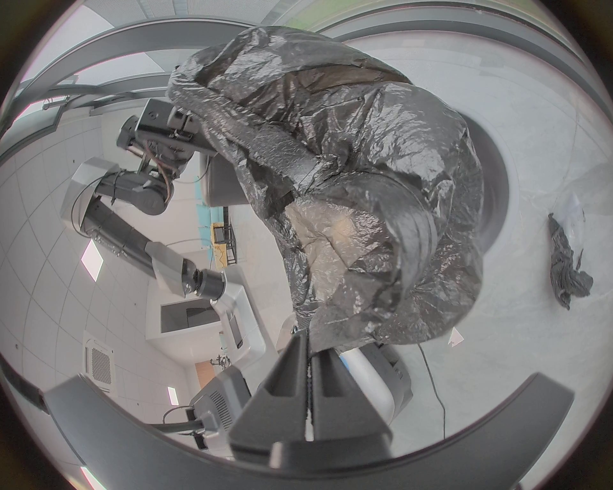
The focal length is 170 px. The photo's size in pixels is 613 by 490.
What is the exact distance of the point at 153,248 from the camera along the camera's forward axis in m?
0.327

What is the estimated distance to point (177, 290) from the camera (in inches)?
14.06

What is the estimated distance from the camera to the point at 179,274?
1.170 feet

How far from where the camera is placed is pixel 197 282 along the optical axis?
0.399 meters
